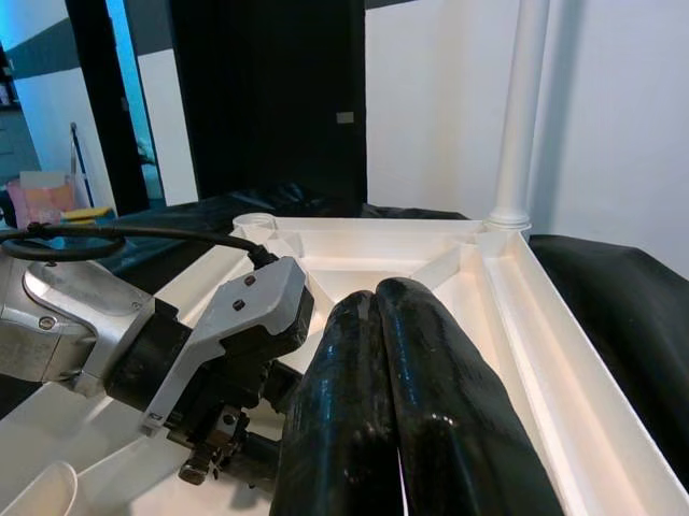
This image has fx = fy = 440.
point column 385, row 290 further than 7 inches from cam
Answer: no
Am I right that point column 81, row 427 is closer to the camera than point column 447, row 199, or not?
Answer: yes
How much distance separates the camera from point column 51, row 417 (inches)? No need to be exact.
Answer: Roughly 9 inches from the viewpoint.
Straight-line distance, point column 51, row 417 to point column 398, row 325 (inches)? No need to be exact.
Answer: Approximately 10 inches.
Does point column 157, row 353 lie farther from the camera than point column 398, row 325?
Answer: yes
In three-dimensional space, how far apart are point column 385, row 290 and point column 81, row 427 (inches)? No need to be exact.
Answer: approx 10 inches
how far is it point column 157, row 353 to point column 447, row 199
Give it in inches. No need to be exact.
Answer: ~27 inches
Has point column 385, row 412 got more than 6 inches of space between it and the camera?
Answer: no
